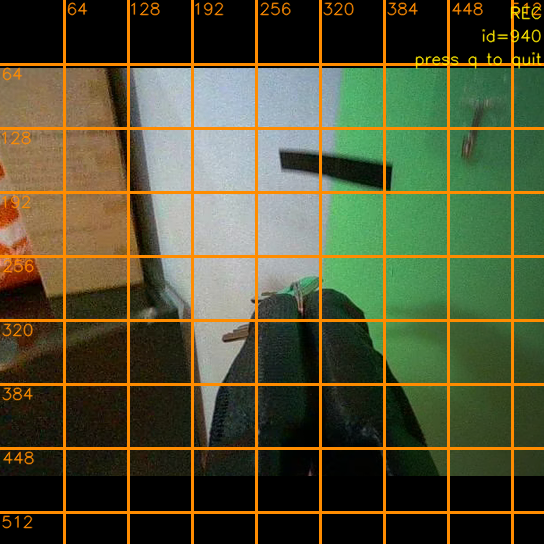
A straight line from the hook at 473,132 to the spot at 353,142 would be 8.0 cm long.
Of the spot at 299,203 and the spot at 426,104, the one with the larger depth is the spot at 299,203.
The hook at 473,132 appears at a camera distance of 17.8 cm.
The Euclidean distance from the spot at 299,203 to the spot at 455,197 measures 13.7 cm.
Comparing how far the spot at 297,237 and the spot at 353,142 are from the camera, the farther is the spot at 297,237.
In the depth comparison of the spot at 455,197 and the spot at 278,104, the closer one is the spot at 455,197.
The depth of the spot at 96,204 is 57.5 cm.
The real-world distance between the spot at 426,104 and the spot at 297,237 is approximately 15.5 cm.
